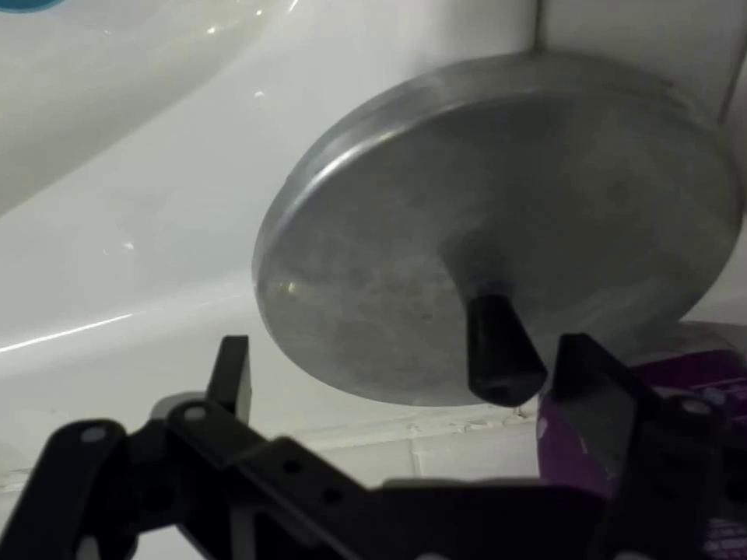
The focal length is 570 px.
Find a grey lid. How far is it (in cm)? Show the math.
Pixel: (482, 211)
Endpoints: (256, 300), (726, 150)
Apparent size = sqrt((726 - 256)^2 + (300 - 150)^2) = 493 px
Actual size ≈ 14.0 cm
Depth = focal length * actual size / apparent size = 570 * 14.0 / 493 = 16.2 cm
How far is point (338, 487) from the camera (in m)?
0.087
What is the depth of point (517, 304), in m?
0.192
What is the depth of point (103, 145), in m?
0.324
